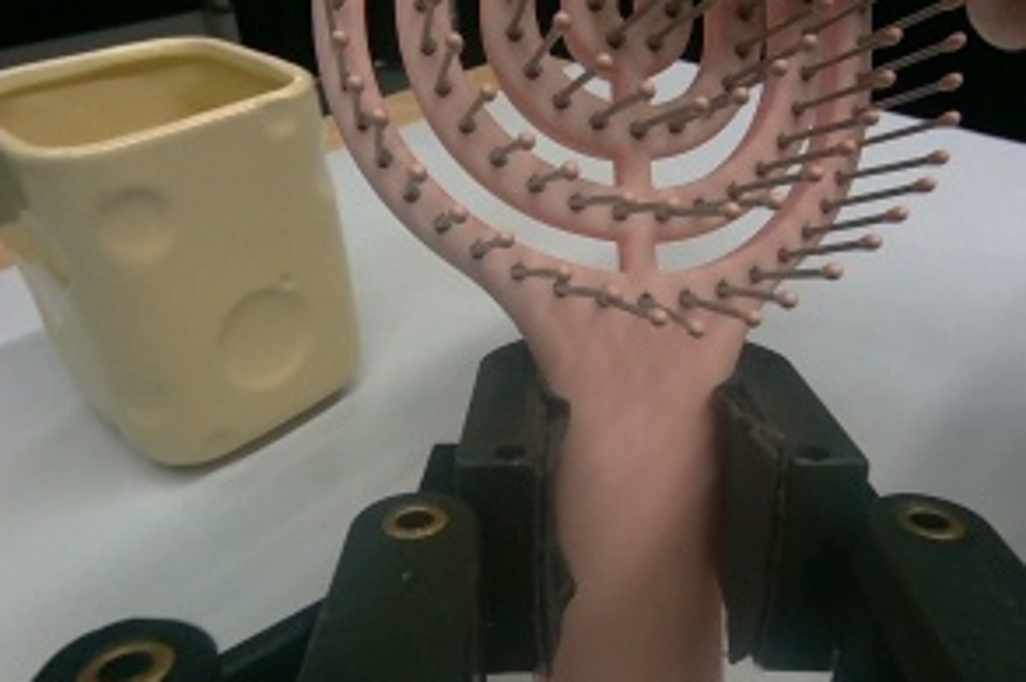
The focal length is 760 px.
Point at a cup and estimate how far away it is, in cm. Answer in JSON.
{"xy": [141, 152], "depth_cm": 18.4}
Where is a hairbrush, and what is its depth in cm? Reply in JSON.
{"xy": [642, 445], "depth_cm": 8.9}
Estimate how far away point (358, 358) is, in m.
0.271
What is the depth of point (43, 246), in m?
0.199
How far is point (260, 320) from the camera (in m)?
0.229
